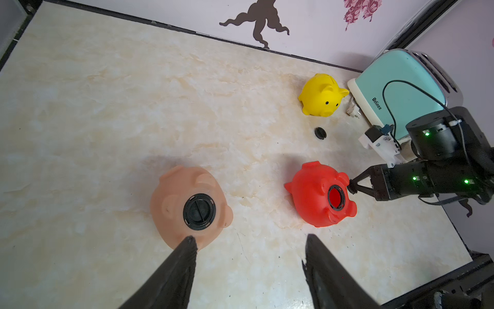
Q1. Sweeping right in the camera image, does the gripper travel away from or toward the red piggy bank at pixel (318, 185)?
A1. Toward

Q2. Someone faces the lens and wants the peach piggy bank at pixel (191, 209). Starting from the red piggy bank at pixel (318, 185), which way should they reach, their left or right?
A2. Right

